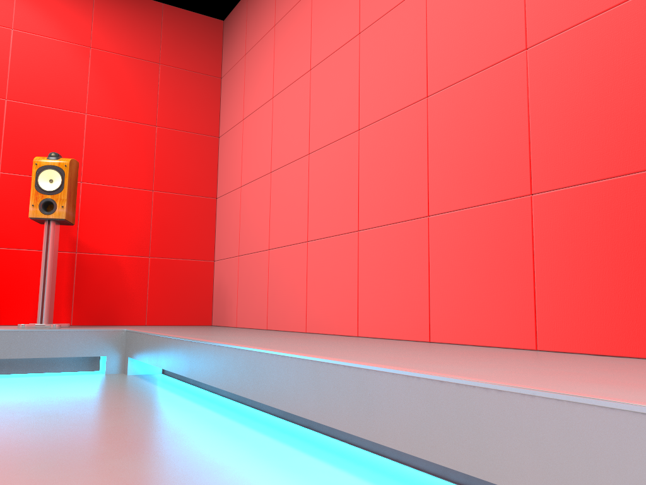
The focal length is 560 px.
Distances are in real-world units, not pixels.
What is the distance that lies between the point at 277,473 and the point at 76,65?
3.68 metres

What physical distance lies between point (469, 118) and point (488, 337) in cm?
81

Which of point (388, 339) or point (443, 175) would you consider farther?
point (388, 339)

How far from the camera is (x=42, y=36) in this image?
12.8 ft

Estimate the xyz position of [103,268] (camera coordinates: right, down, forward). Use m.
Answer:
(-1.55, 0.19, 3.96)

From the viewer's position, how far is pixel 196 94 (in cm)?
445

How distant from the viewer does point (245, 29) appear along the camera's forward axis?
418 centimetres

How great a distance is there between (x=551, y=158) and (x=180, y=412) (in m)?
1.53

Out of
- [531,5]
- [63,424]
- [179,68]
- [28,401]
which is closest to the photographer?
[63,424]

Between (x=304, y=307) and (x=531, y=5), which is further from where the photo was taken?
(x=304, y=307)

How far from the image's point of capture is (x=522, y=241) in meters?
1.84

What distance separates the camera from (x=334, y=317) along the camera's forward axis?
2.81 m

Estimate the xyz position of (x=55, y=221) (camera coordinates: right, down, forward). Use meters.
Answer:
(-1.61, -0.13, 3.38)

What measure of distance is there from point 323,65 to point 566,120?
1669 millimetres

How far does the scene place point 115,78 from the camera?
414cm

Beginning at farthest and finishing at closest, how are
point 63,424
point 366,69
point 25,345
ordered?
point 25,345, point 366,69, point 63,424

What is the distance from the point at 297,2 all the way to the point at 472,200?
2049 millimetres

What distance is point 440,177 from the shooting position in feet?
7.25

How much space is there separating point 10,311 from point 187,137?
5.78 feet

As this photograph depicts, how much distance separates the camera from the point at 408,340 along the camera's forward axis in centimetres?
230

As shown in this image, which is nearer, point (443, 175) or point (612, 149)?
point (612, 149)

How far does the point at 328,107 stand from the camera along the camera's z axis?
119 inches

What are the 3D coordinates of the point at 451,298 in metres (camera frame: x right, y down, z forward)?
(0.48, 0.21, 2.11)
